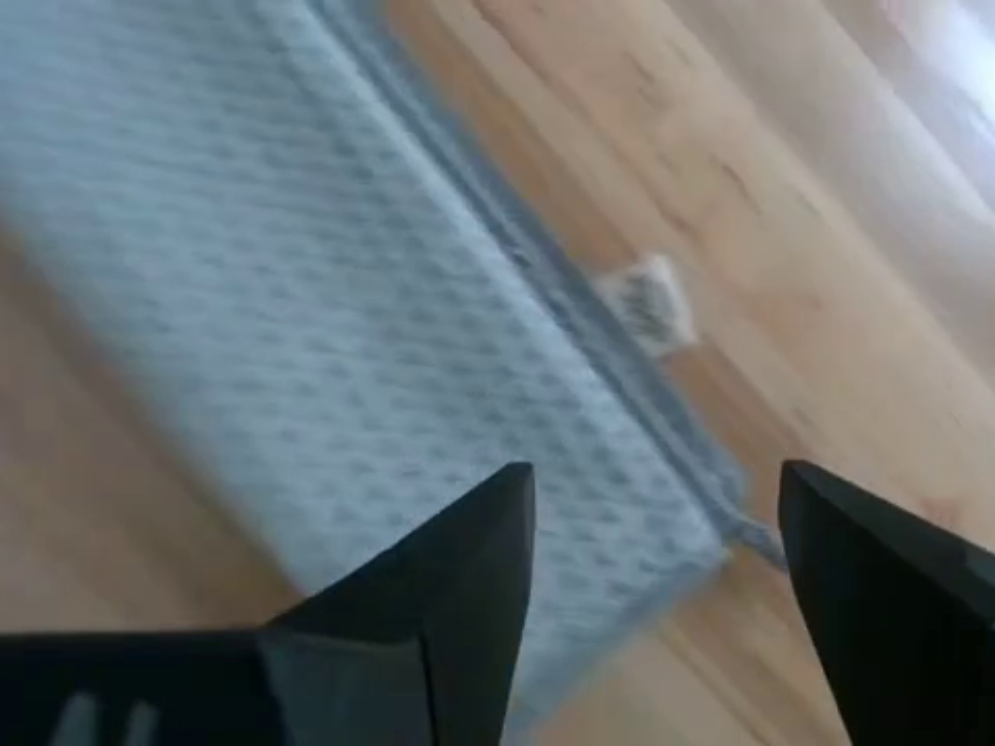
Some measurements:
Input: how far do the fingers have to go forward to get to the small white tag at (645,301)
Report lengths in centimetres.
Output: 8.2 centimetres
